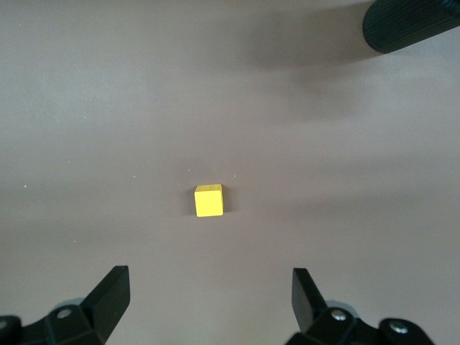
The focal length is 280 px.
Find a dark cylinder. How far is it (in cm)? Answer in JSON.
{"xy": [395, 24], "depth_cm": 40.4}
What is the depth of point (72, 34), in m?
0.502
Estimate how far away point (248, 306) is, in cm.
62.0
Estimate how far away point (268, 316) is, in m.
0.626
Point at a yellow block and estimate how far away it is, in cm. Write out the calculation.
Location: (208, 194)
Edge pixels: (195, 201), (222, 199)
Size in pixels = √((222 - 195)² + (201 - 199)²) = 27 px
Actual size ≈ 4.9 cm
Distance = focal length × actual size / size in pixels = 280 × 4.9 / 27 = 50.8 cm
